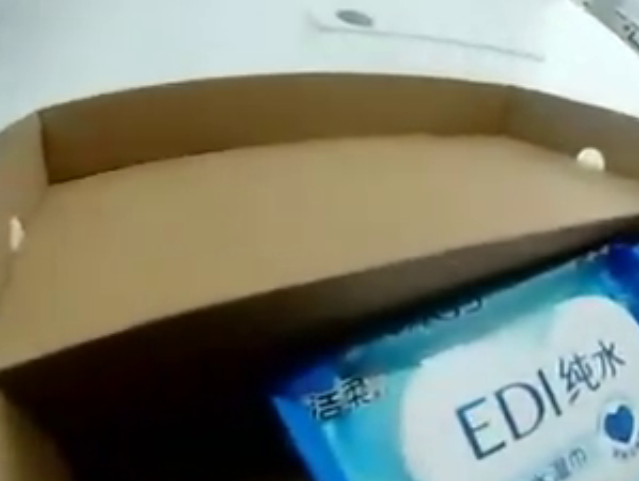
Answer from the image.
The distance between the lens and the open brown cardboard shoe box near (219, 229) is 134 mm.
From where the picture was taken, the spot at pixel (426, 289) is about 129 mm away.
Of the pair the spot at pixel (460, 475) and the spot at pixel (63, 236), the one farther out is the spot at pixel (63, 236).
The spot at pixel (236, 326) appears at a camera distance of 104 mm.
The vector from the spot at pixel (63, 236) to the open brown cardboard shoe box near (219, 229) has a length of 57 mm.
